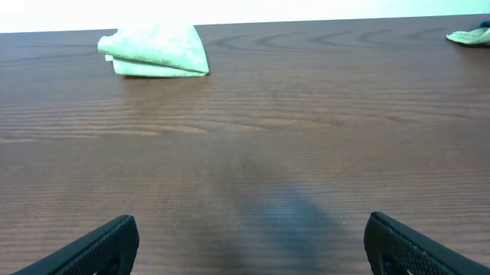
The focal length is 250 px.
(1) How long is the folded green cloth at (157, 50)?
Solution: 153 mm
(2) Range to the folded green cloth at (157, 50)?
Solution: 378 mm
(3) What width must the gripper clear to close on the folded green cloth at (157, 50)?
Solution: 81 mm
